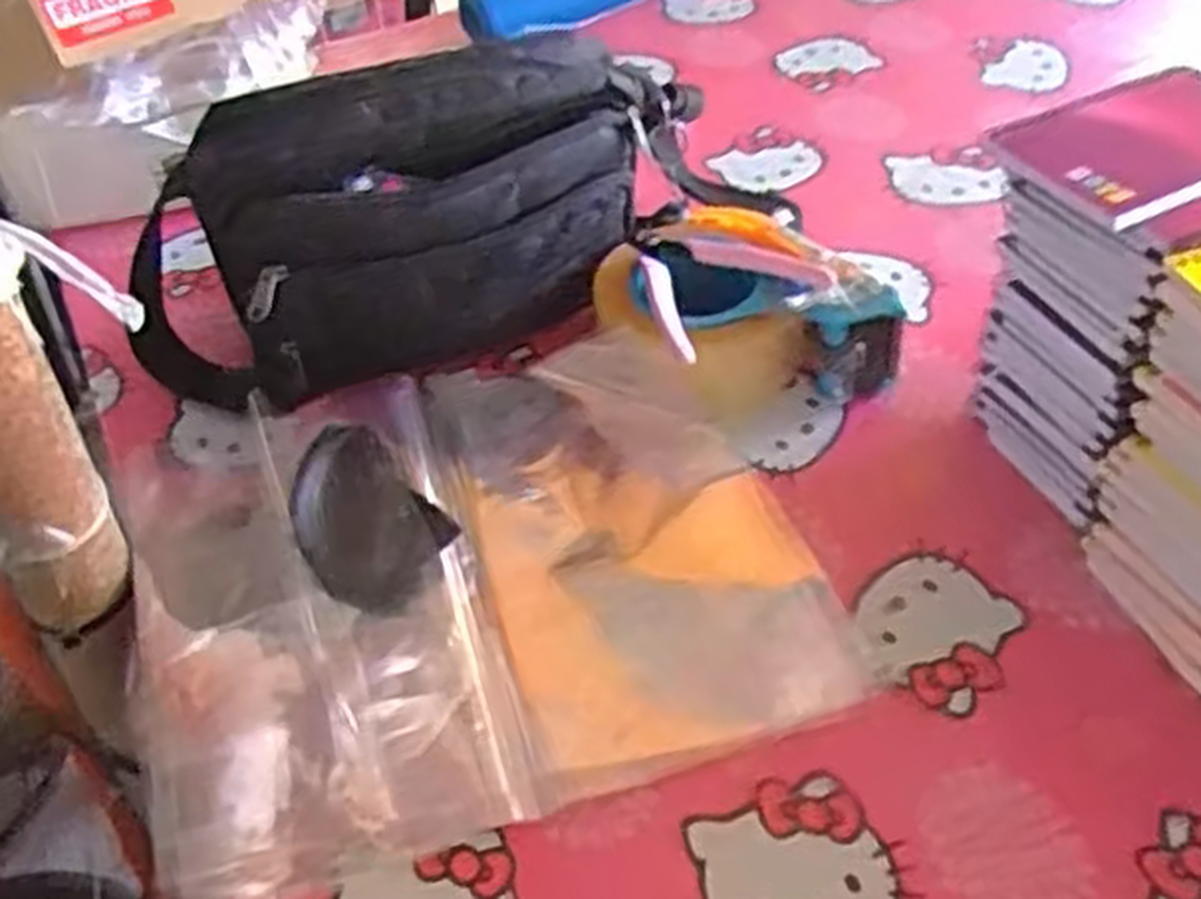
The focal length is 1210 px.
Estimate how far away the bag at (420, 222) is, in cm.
71.3
